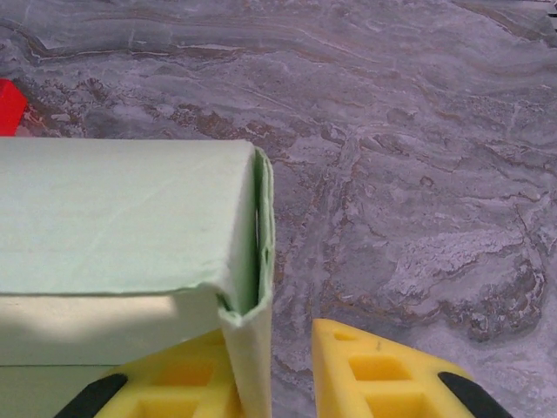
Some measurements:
measured depth of pixel x=451, y=131 = 14.5 in
measured depth of pixel x=385, y=350 = 2.9 in
measured depth of pixel x=294, y=196 = 12.4 in
